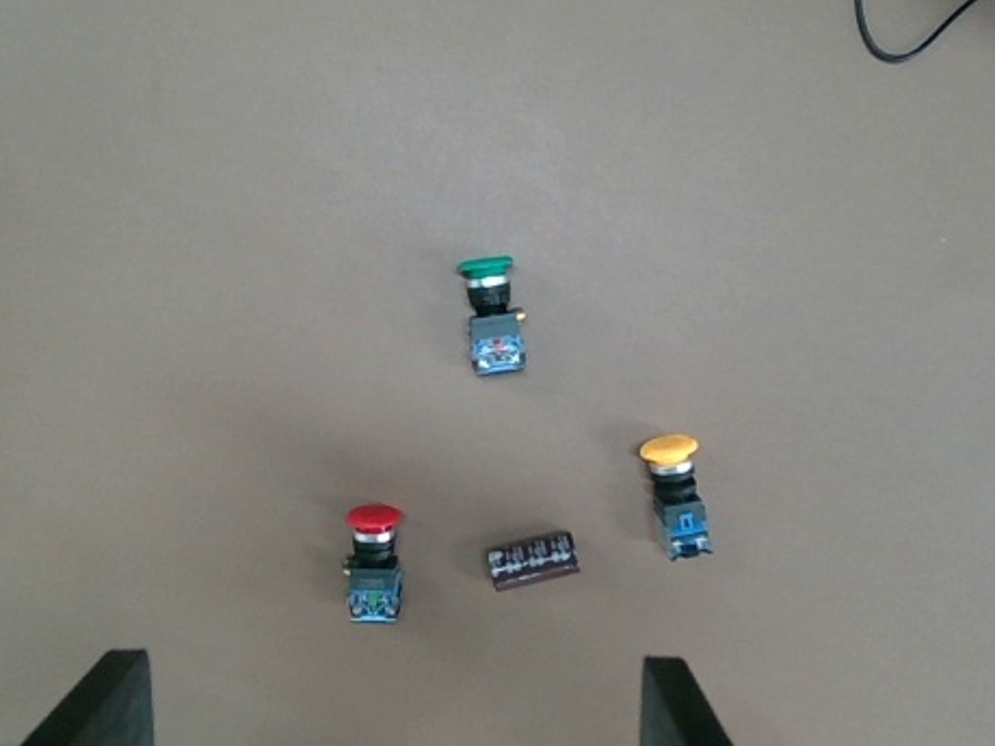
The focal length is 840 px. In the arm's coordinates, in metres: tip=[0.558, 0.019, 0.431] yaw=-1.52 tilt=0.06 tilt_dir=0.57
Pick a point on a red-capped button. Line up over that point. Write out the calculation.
Red-capped button: at (370, 520)
Spot straight below the gripper: (456, 417)
Offset right in the image ≈ -0.058 m
Offset up in the image ≈ -0.067 m
Image right, in the arm's axes = (cos(yaw), sin(yaw)) = (cos(-1.52), sin(-1.52)) = (0.051, -0.999)
Image up, in the arm's axes = (-sin(yaw), cos(yaw)) = (0.999, 0.051)
Move = offset right · image right + offset up · image up = -0.058 · (0.051, -0.999) + (-0.067) · (0.999, 0.051) = (-0.070, 0.055) m
Goal = tip + move = (0.558, 0.019) + (-0.070, 0.055) = (0.488, 0.074) m
Length of the move = √((-0.070)² + 0.055²) = 0.089 m
Lined up already (within 0.02 m)? 0.089 ≥ 0.02, so no
